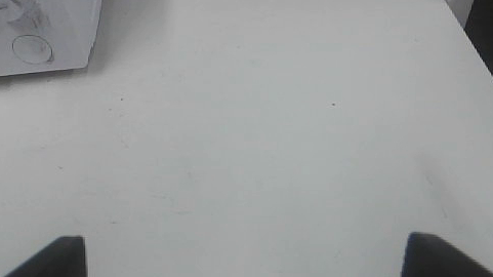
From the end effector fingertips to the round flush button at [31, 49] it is 17.4 inches.
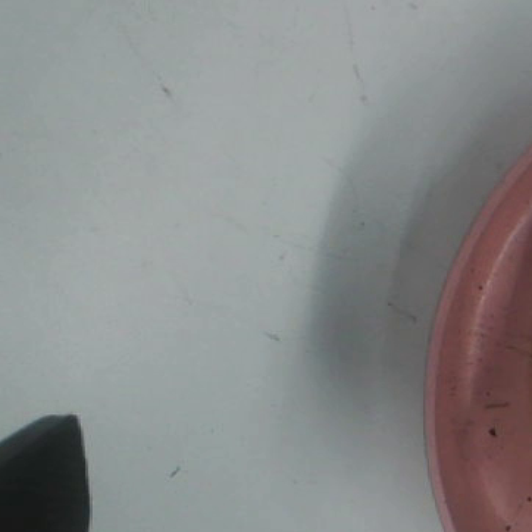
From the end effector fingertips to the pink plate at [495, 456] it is 4.8 inches.
